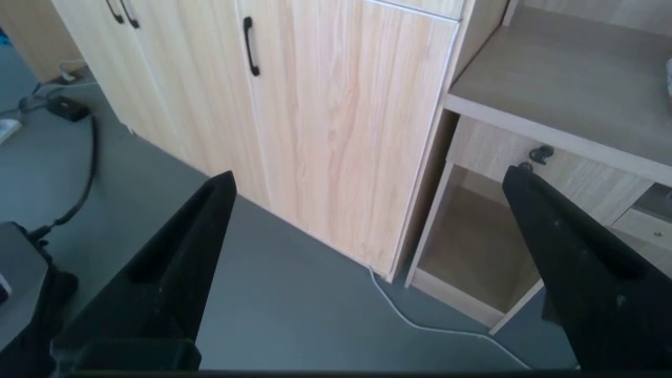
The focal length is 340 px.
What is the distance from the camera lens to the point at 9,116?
1512 mm

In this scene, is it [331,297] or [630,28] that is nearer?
[630,28]

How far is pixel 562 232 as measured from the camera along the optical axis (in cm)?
9.7

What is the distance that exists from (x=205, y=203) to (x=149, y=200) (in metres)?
1.310

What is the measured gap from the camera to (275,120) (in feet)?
2.761

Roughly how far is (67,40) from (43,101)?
0.317 metres

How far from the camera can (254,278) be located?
109.6cm

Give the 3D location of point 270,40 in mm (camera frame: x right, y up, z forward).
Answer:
(-135, 322, 692)

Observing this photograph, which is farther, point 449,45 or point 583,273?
point 449,45

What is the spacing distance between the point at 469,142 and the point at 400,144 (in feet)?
0.440

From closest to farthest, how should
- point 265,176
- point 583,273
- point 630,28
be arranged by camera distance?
point 583,273 < point 630,28 < point 265,176

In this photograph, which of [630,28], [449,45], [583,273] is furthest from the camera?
[630,28]

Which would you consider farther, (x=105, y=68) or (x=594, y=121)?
(x=105, y=68)

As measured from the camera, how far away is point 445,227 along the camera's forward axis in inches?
42.90

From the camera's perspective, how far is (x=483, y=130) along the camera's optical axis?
58.9 cm

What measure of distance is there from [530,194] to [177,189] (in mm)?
1342

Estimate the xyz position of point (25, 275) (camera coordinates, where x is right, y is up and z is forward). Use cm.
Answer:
(-83.2, -20.4, 91.2)

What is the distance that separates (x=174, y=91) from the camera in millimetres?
1002

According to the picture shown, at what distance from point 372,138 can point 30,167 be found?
4.631 feet

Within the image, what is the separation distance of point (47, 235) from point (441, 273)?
4.260 ft

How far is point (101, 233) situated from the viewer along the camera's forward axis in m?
1.165

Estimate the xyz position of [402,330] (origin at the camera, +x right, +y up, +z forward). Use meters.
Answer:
(0.195, -0.387, 1.012)

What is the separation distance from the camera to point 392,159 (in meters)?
0.728
